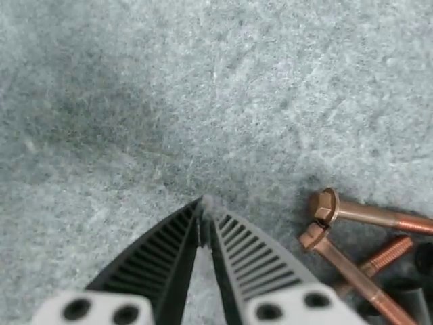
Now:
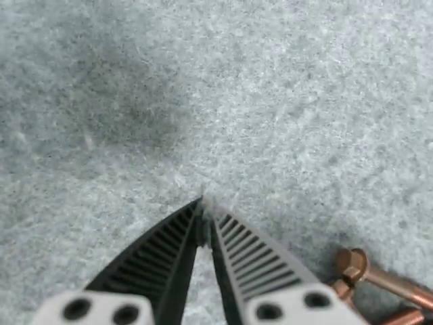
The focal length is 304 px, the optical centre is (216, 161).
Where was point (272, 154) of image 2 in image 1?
[219, 114]
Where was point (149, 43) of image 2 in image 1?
[67, 33]
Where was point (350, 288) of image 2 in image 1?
[325, 229]
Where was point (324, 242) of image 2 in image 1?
[293, 189]
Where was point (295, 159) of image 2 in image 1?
[243, 112]
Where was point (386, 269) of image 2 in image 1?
[363, 202]
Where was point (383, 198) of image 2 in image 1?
[348, 130]
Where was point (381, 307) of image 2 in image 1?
[368, 242]
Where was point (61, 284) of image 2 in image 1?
[39, 287]
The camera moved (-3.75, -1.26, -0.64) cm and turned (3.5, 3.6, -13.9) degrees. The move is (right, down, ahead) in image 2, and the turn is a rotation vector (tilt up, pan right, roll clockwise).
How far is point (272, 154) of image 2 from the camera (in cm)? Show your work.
Match in image 1: (219, 114)
Lens distortion: small
Without the rotation = (219, 114) rotated by (-3.5, -3.6, 13.9) degrees = (209, 132)
Parallax in x = 209 - 272 = -63 px
Pixels from centre = 209 - 216 = -7 px
Depth = (focal length * move right - pixels from centre * move ahead) / parallax = (304 * (-3.75) - (-7) * (-0.64)) / (-63) = (-1140 - 4.48) / (-63) = -1144.48 / (-63) = 18.2 cm
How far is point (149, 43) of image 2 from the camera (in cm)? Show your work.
Match in image 1: (67, 33)
Lens distortion: small
Without the rotation = (67, 33) rotated by (-3.5, -3.6, 13.9) degrees = (81, 17)
Parallax in x = 81 - 149 = -68 px
Pixels from centre = 81 - 216 = -135 px
Depth = (focal length * move right - pixels from centre * move ahead) / parallax = (304 * (-3.75) - (-135) * (-0.64)) / (-68) = (-1140 - 86.4) / (-68) = -1226.4 / (-68) = 18.0 cm
